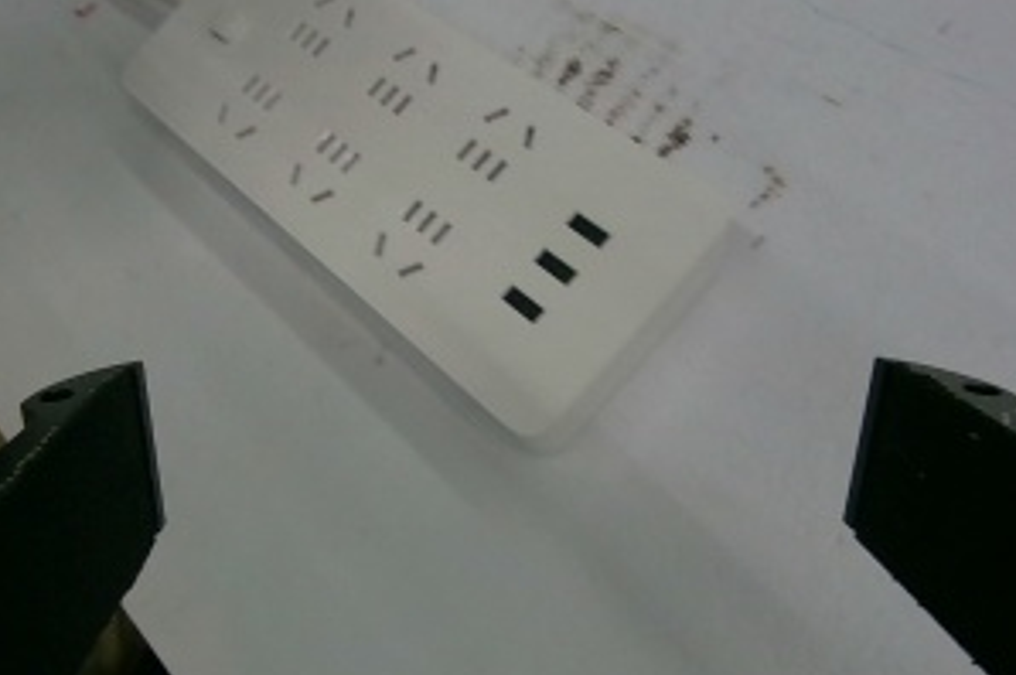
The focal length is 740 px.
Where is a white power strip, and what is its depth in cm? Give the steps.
Pixel: (427, 185)
Edges: (332, 269), (500, 62)
Size in pixels = sqrt((500 - 332)^2 + (269 - 62)^2) = 267 px
True size: about 8.4 cm
Depth = focal length * true size / size in pixels = 740 * 8.4 / 267 = 23.3 cm
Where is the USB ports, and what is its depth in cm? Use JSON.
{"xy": [554, 267], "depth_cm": 20.9}
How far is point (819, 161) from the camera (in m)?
0.224
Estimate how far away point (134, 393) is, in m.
0.093
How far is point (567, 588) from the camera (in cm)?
21.0
